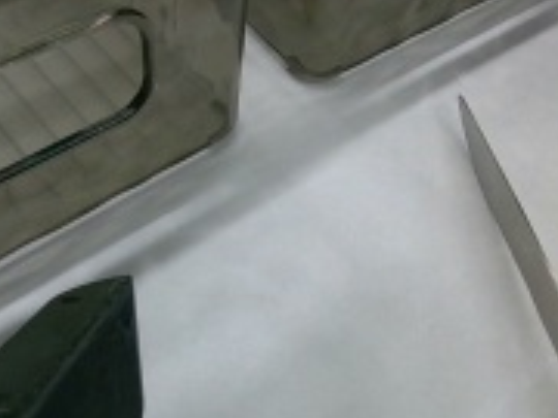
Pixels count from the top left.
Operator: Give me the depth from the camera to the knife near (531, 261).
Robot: ~18.7 centimetres
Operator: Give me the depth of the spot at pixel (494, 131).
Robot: ~22.4 centimetres
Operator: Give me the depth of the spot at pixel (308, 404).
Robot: ~16.2 centimetres
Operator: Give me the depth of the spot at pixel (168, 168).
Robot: ~19.9 centimetres
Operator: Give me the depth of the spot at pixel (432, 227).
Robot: ~19.8 centimetres
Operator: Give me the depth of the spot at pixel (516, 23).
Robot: ~25.8 centimetres
